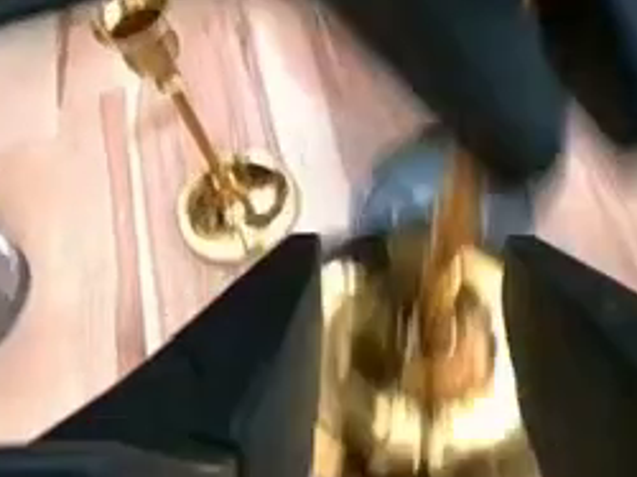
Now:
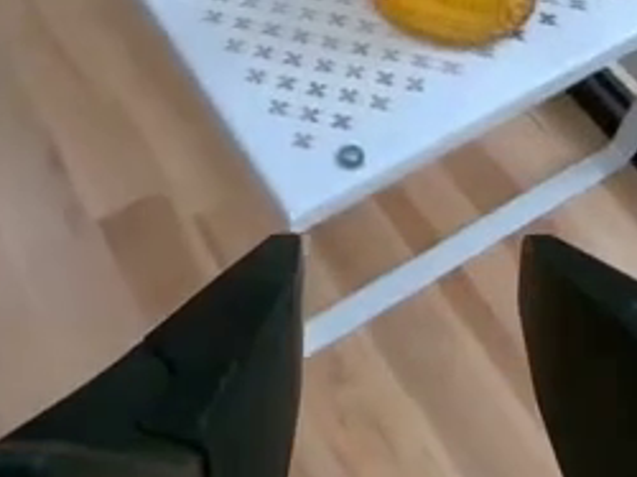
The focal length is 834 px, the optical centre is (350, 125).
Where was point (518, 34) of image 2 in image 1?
out of view
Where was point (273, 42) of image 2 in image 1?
out of view
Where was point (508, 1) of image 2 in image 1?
out of view
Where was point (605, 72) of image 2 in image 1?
out of view
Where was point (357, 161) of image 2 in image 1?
out of view
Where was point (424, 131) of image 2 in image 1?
out of view
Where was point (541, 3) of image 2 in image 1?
out of view
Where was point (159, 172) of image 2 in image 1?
out of view
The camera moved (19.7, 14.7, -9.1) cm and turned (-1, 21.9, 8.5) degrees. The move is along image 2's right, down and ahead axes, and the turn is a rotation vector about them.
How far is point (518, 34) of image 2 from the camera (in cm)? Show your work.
In image 1: out of view, so can't triangulate
Estimated depth ≈ 32.1 cm
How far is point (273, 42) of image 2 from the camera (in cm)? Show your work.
In image 1: out of view, so can't triangulate
Estimated depth ≈ 31.0 cm
